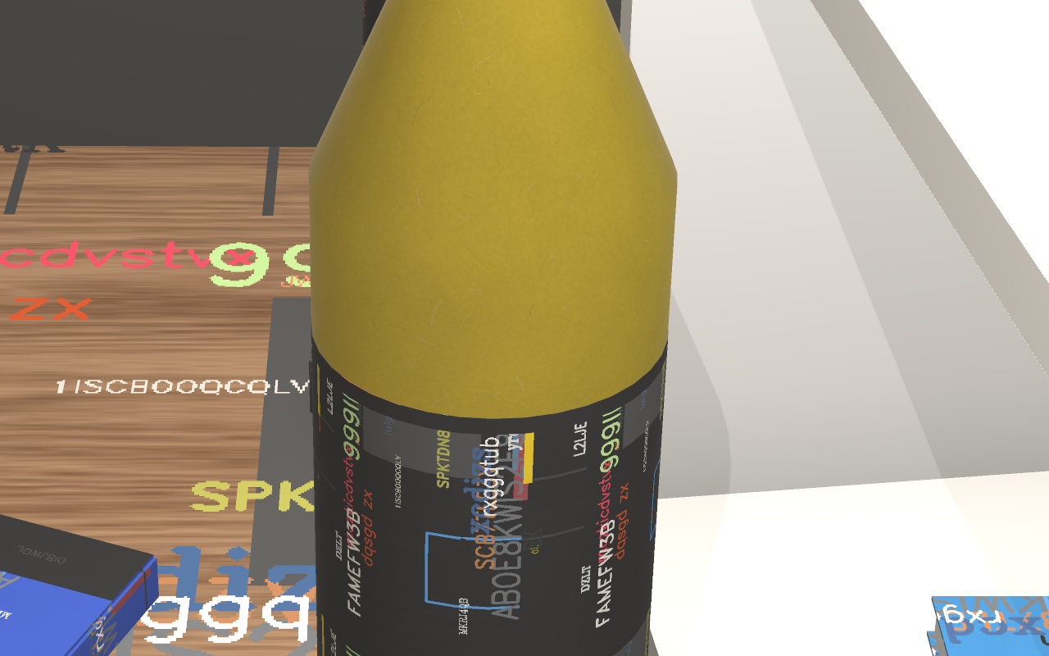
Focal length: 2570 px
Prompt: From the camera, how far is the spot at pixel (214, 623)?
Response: 27.6 inches

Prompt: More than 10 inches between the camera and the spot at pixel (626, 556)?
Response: Yes

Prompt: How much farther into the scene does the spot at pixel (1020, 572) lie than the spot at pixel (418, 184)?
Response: 8.3 inches

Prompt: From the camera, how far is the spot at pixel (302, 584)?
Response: 28.2 inches

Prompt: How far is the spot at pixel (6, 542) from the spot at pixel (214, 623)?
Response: 2.4 inches

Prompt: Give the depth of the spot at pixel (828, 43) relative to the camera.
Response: 26.3 inches

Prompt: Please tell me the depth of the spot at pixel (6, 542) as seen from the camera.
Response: 27.8 inches

